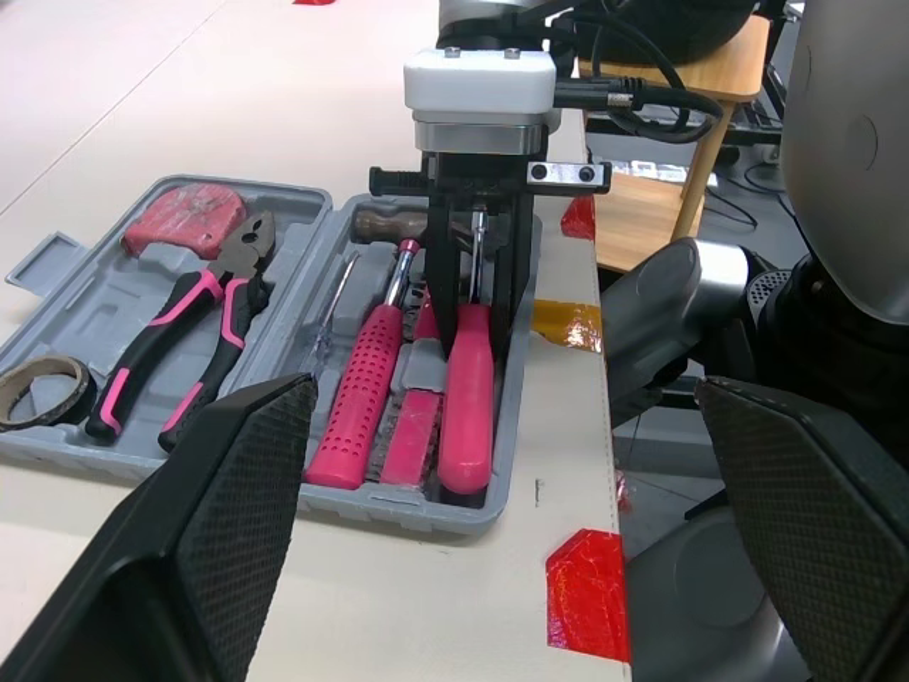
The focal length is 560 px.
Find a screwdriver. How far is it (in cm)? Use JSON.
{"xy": [465, 446], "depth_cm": 22.9}
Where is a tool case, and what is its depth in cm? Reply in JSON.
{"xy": [102, 294], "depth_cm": 30.9}
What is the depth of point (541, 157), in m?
0.224
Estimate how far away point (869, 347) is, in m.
0.301
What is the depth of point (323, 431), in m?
0.250
